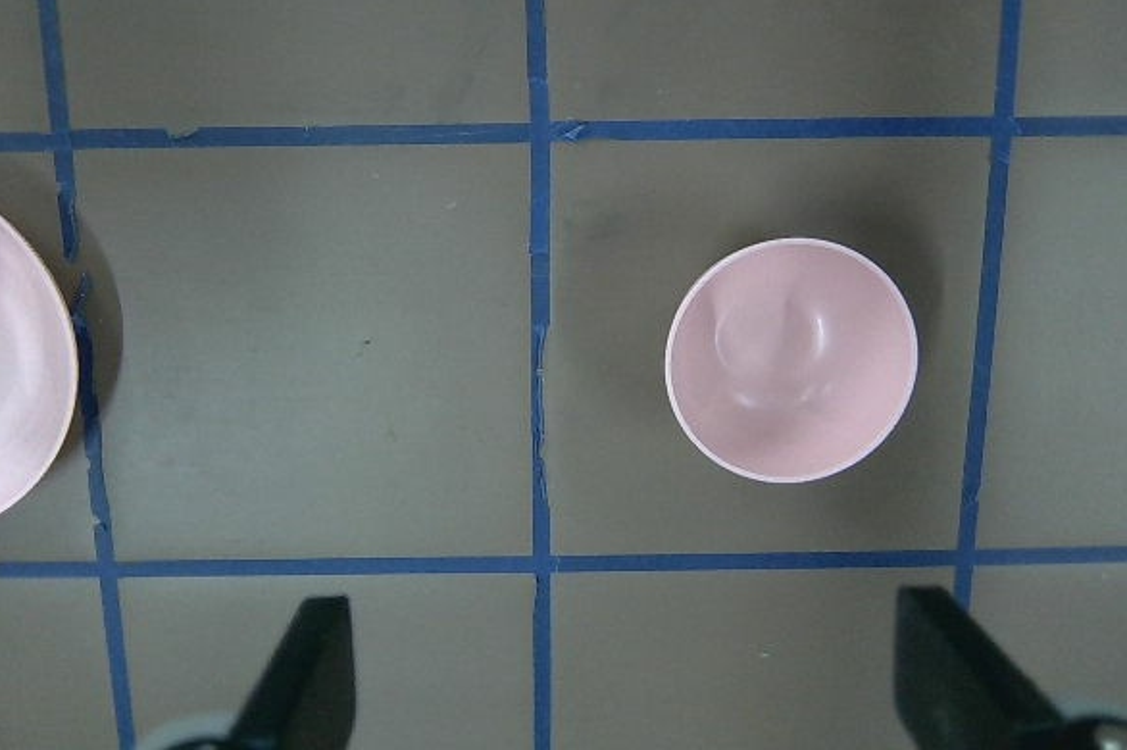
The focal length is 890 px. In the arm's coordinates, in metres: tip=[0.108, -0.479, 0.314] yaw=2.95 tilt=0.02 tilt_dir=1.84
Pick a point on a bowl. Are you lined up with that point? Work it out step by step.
Bowl: pixel (793, 360)
Going straight down, the gripper lands at: (573, 327)
Error right in the image ≈ 0.115 m
Error up in the image ≈ -0.019 m
Image right, in the arm's axes = (cos(yaw), sin(yaw)) = (cos(2.95), sin(2.95)) = (-0.982, 0.190)
Image up, in the arm's axes = (-sin(yaw), cos(yaw)) = (-0.190, -0.982)
Move = error right × image right + error up × image up = 0.115 × (-0.982, 0.190) + (-0.019) × (-0.190, -0.982) = (-0.109, 0.041) m
New position = tip + move = (0.108, -0.479) + (-0.109, 0.041) = (-0.001, -0.438) m
Length of the move = √((-0.109)² + 0.041²) = 0.116 m
Lined up (within 0.02 m)? 0.116 ≥ 0.02, so no
